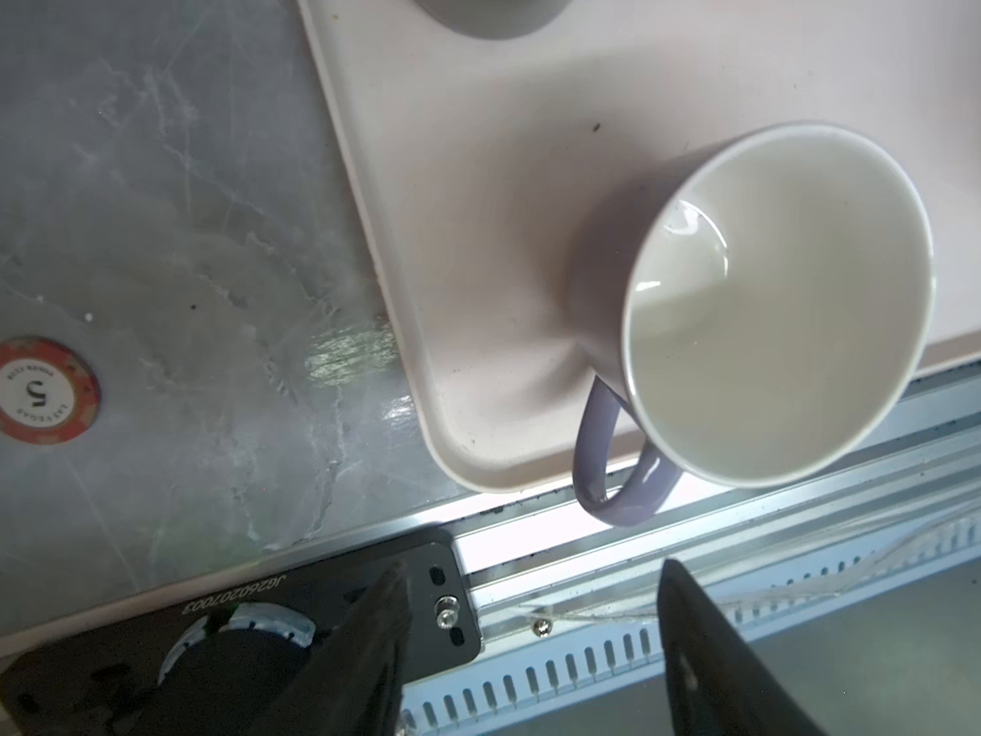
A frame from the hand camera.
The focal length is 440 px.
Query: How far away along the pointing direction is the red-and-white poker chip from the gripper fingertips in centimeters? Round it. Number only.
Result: 8
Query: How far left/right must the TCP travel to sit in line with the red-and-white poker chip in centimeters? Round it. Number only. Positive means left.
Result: +19
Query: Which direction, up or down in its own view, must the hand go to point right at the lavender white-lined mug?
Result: up
